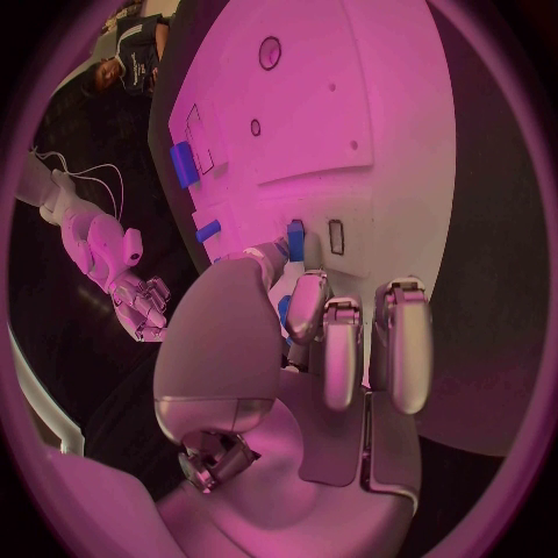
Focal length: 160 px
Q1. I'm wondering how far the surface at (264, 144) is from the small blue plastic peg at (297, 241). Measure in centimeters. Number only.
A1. 7.1

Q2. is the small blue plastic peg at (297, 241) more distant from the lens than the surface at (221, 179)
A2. nope

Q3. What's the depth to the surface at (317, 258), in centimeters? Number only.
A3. 12.6

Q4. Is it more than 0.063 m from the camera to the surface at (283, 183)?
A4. yep

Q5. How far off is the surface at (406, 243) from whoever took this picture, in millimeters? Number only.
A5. 86

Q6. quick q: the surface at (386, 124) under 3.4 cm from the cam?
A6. nope

